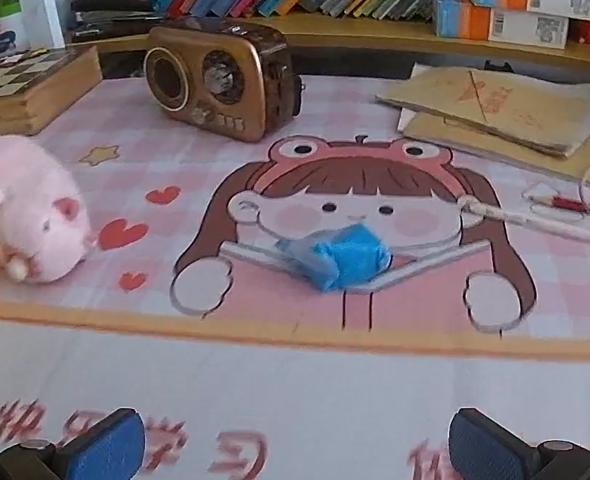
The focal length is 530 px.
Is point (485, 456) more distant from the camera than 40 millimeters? Yes.
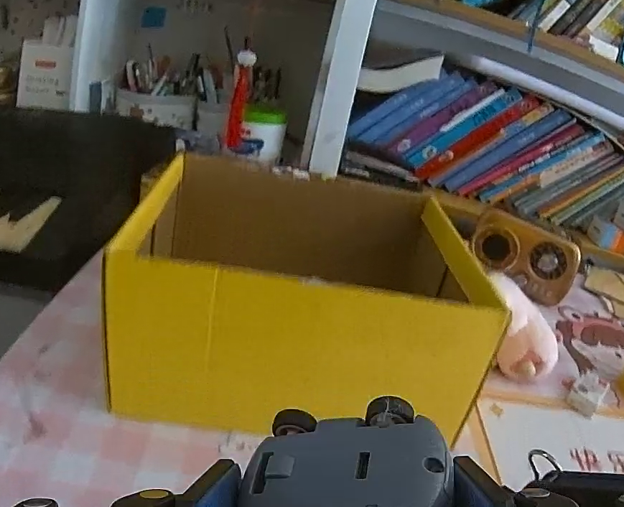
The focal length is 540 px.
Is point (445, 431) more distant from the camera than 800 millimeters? No.
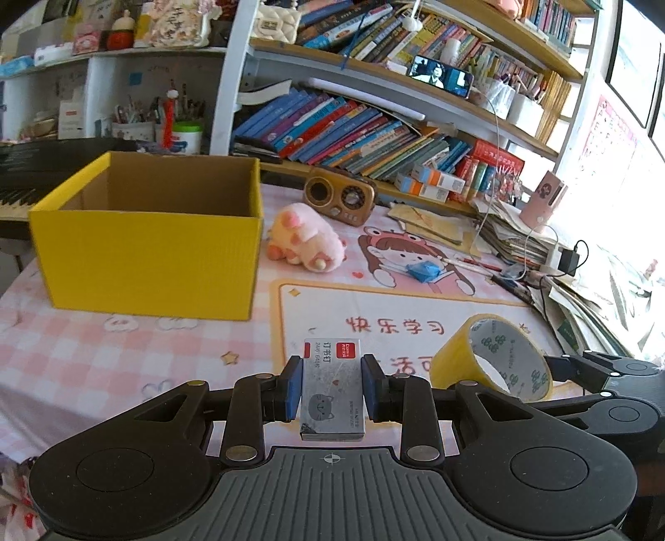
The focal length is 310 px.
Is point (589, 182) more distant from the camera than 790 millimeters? Yes.
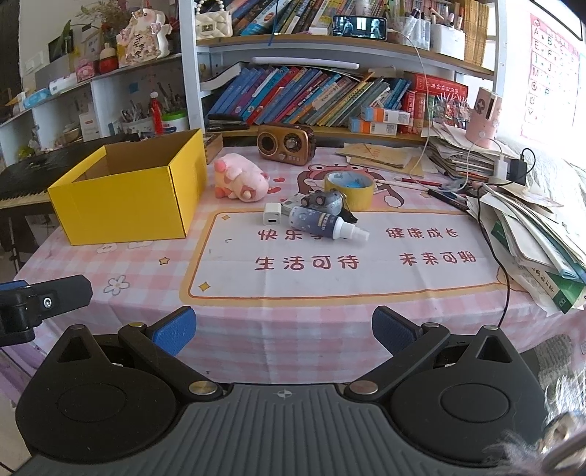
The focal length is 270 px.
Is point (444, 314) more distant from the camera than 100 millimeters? Yes.
